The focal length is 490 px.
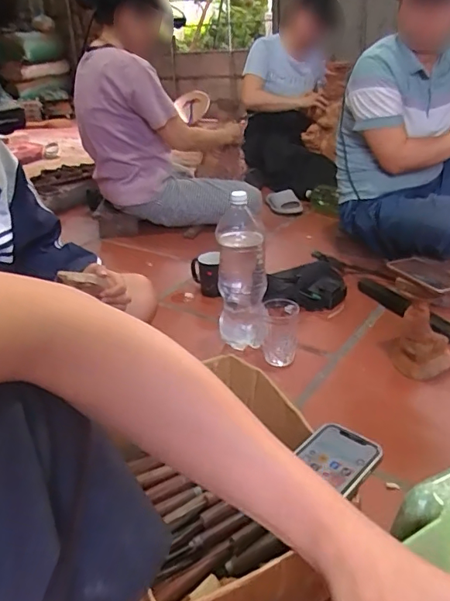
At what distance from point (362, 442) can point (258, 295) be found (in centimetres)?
47.9

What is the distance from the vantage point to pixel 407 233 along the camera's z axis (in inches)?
45.54

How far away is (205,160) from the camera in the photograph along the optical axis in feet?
6.449

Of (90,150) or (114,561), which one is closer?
(114,561)

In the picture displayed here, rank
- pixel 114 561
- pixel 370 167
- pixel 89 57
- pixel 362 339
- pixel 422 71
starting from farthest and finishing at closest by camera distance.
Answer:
1. pixel 89 57
2. pixel 370 167
3. pixel 422 71
4. pixel 362 339
5. pixel 114 561

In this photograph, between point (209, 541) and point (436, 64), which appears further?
point (436, 64)

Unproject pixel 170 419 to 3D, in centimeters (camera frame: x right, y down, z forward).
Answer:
(-3.1, 6.7, 28.2)

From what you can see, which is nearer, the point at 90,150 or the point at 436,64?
the point at 436,64

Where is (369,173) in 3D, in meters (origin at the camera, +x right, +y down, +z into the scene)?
(0.413, -0.363, 1.356)

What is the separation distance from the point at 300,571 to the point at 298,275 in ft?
2.671

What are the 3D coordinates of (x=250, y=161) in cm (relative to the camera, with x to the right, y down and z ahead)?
(12.8, -68.9, 237.8)

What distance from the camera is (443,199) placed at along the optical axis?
1.120 meters

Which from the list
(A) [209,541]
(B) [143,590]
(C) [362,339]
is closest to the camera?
(B) [143,590]

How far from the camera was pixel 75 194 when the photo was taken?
2.129m

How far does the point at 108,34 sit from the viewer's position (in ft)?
5.666

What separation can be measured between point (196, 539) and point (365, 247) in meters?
1.092

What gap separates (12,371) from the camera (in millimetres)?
269

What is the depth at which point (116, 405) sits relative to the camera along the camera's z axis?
28.3cm

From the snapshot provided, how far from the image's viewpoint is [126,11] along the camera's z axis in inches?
63.70

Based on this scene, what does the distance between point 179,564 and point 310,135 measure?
76.90 inches

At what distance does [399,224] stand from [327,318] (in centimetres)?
29.6

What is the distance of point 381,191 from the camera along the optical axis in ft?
4.410

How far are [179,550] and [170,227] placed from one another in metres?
1.286
